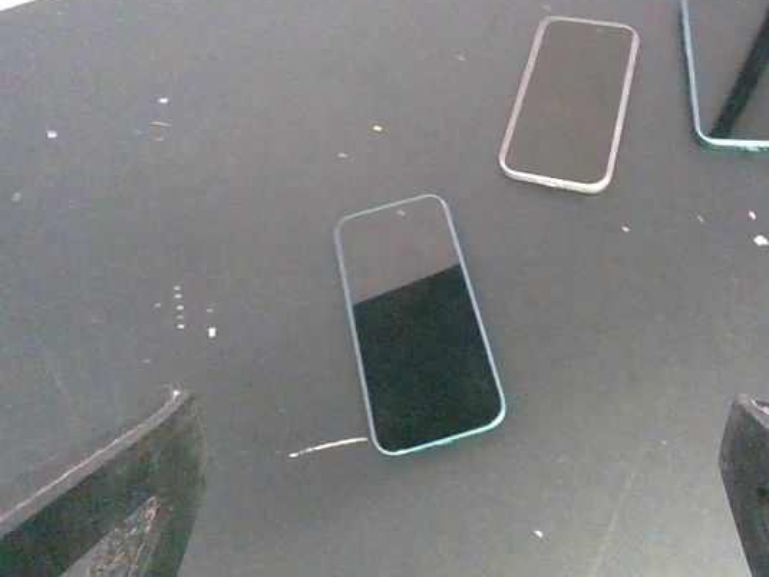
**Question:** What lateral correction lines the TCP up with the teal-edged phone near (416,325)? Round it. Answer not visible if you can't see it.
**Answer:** left by 3 centimetres

